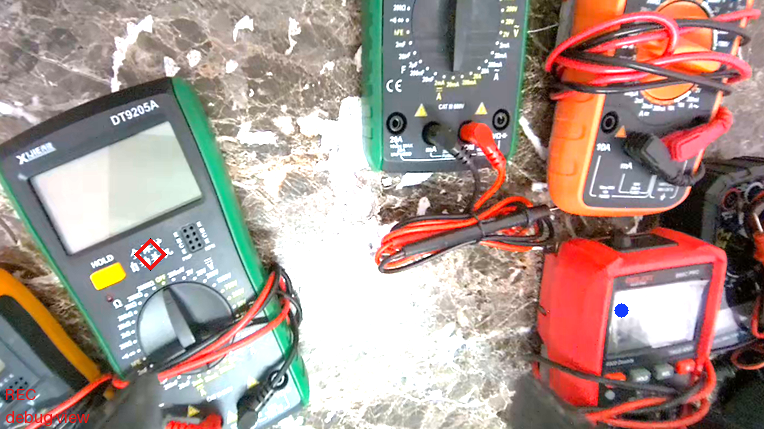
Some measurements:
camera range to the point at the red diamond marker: 0.17 m.
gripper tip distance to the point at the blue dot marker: 0.18 m.
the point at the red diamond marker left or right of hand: Left.
